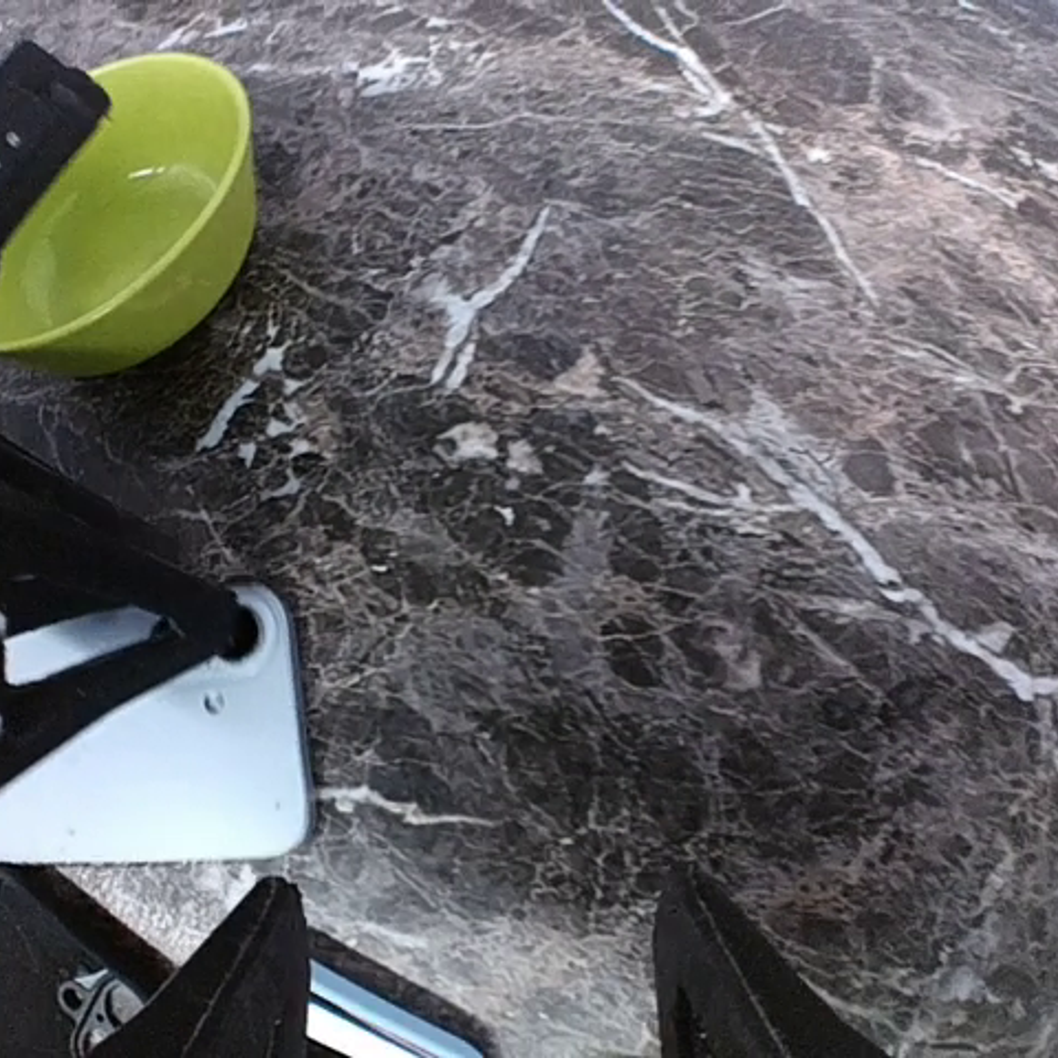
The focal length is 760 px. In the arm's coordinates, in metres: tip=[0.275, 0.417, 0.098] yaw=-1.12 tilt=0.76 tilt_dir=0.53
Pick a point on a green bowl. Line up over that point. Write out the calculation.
Green bowl: pixel (131, 247)
Going straight down, the gripper lands at: (509, 850)
Gap right in the picture ≈ -0.122 m
Gap up in the picture ≈ 0.178 m
Picture right, in the arm's axes = (cos(yaw), sin(yaw)) = (cos(-1.12), sin(-1.12)) = (0.436, -0.900)
Picture up, in the arm's axes = (-sin(yaw), cos(yaw)) = (0.900, 0.436)
Move = gap right × picture right + gap up × picture up = -0.122 × (0.436, -0.900) + 0.178 × (0.900, 0.436) = (0.107, 0.187) m
Target = tip + move = (0.275, 0.417) + (0.107, 0.187) = (0.382, 0.604) m
Distance to move = √(0.107² + 0.187²) = 0.215 m
Already lined up (within 0.02 m)? 0.215 ≥ 0.02, so no
